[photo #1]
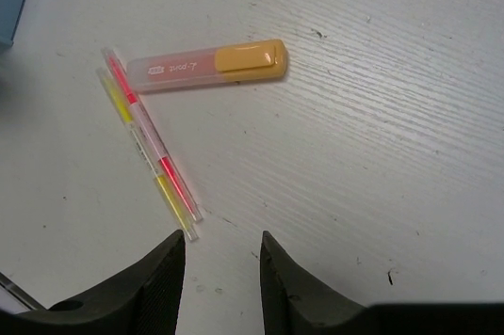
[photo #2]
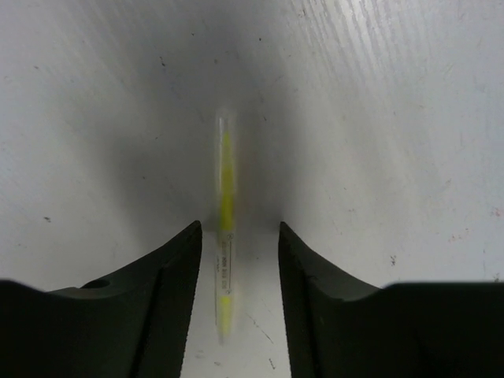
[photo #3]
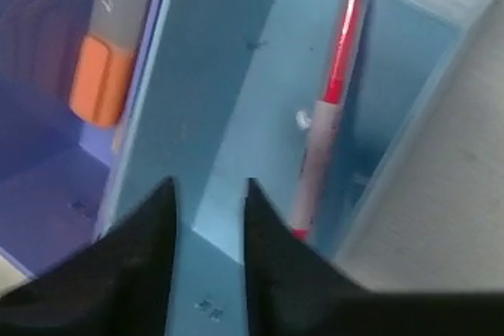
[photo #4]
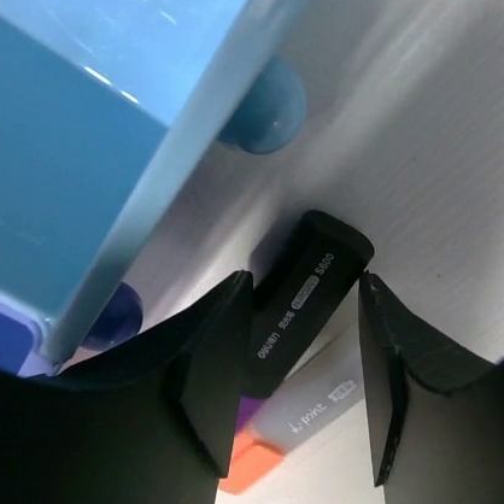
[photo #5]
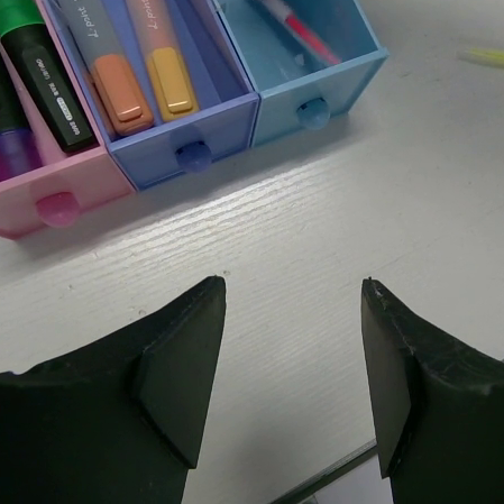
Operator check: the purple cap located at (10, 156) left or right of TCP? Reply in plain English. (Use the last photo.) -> In the photo, the purple cap located at (10, 156) is found to the left of the gripper.
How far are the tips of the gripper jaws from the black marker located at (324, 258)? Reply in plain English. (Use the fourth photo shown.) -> The distance separating the black marker located at (324, 258) from the fingertips is 18 mm.
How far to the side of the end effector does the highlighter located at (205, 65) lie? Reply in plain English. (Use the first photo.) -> The lateral shift required before the jaws line up with the highlighter located at (205, 65) is 17 mm to the left.
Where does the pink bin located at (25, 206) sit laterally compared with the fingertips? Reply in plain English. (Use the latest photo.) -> The TCP must translate sideways to align with the pink bin located at (25, 206), by 131 mm to the left.
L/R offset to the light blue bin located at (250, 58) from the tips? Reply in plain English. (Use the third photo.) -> I need to move sideways to line up with the light blue bin located at (250, 58), and the move is 12 mm to the right.
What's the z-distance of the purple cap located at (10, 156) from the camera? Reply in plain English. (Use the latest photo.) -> The image puts the purple cap located at (10, 156) at a depth of 239 mm.
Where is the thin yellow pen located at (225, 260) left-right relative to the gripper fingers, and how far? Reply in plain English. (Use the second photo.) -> To line the gripper up with the thin yellow pen located at (225, 260), it needs to move 8 mm to the left.
